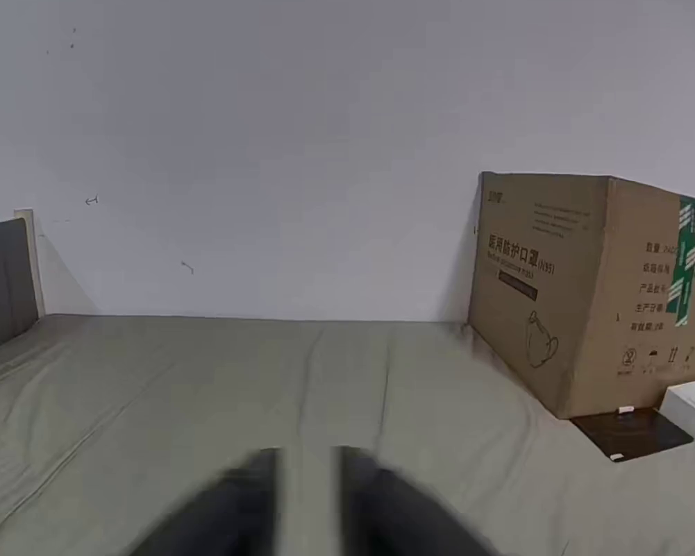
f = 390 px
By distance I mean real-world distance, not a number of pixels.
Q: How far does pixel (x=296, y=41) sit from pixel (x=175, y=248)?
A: 74.5 centimeters
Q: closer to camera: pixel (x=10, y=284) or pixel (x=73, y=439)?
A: pixel (x=73, y=439)
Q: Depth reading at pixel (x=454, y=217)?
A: 122.5 centimeters
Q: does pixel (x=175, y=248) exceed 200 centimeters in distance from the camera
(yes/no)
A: no
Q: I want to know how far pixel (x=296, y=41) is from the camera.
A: 104.9 centimeters
